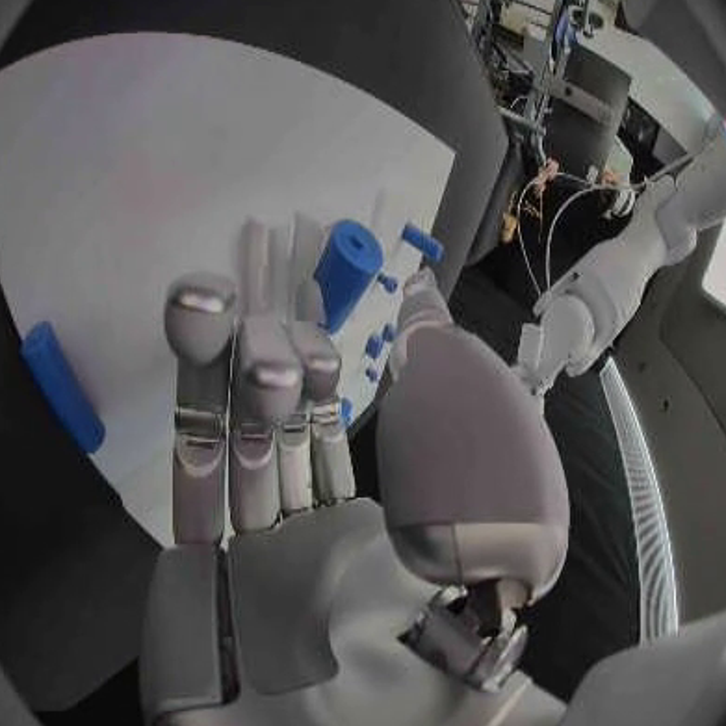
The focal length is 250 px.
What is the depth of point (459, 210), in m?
0.384
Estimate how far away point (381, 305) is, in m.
0.292
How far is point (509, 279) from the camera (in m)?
2.205
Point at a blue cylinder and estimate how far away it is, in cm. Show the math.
Location: (351, 257)
Edge pixels: (319, 262), (365, 291)
Apparent span = √((365 - 319)² + (291 - 262)²) = 54 px
Actual span ≈ 3.1 cm
Depth = focal length × actual span / apparent span = 250 × 3.1 / 54 = 14.4 cm
